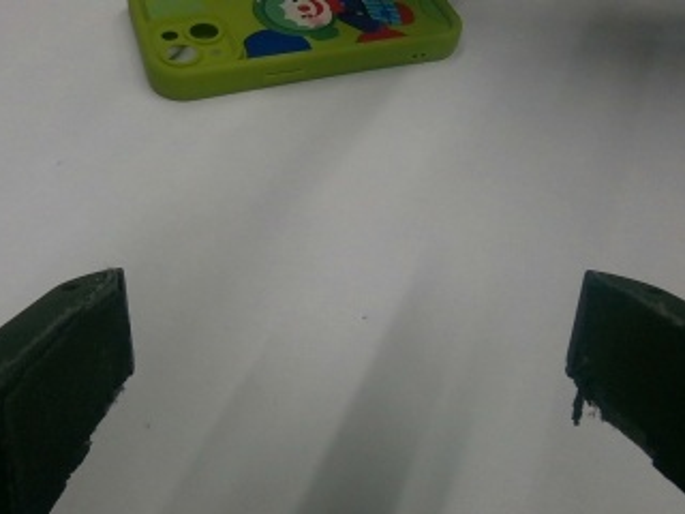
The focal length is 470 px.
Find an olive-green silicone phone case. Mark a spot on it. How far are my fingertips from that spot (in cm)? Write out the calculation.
Where the fingertips would meet: pixel (347, 288), depth ≈ 11.4 cm
Olive-green silicone phone case: pixel (221, 48), depth ≈ 20.1 cm
Ahead = object depth − fingertip depth = 20.1 − 11.4 = 8.7 cm
Right of the fingertips ≈ -4.7 cm
Down from the fingertips ≈ -9.8 cm
Total distance = √(ahead² + right² + down²) = √(8.7² + (-4.7)² + (-9.8)²) = 13.9 cm
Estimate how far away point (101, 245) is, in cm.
15.9
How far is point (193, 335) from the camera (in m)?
0.146
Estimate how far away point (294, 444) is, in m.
0.132
